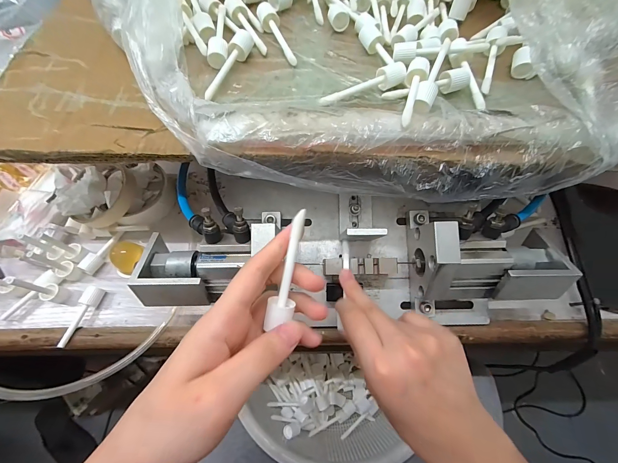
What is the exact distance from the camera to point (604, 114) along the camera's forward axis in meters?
0.204

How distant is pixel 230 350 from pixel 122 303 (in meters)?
0.239

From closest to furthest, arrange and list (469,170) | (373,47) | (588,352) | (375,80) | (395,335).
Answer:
(395,335)
(469,170)
(375,80)
(373,47)
(588,352)

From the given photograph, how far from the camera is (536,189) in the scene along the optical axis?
0.773 feet

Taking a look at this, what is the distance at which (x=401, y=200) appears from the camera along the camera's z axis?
310 millimetres

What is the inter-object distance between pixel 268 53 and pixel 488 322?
1.174ft

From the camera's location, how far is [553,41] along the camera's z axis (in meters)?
0.222

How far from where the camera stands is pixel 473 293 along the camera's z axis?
0.266 metres

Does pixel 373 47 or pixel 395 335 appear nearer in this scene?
pixel 395 335

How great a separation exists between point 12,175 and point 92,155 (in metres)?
0.240

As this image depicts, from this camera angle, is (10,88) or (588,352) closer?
(10,88)

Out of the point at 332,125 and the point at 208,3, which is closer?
the point at 332,125

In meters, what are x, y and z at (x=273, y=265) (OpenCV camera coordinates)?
(-0.023, 0.022, 0.178)

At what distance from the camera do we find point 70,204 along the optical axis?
0.318 metres

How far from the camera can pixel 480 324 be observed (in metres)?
0.299

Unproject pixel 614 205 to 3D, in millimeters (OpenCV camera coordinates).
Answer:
(403, -34, 370)

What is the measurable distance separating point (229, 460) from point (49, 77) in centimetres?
48.6

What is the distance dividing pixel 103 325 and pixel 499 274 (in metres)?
0.406

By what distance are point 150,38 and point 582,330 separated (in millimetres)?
506

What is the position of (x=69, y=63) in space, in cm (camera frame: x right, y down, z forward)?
(-23.8, -16.7, 27.9)

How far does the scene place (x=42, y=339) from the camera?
296 mm

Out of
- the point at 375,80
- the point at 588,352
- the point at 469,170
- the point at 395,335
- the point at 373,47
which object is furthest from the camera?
the point at 588,352

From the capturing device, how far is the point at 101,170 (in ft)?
1.175
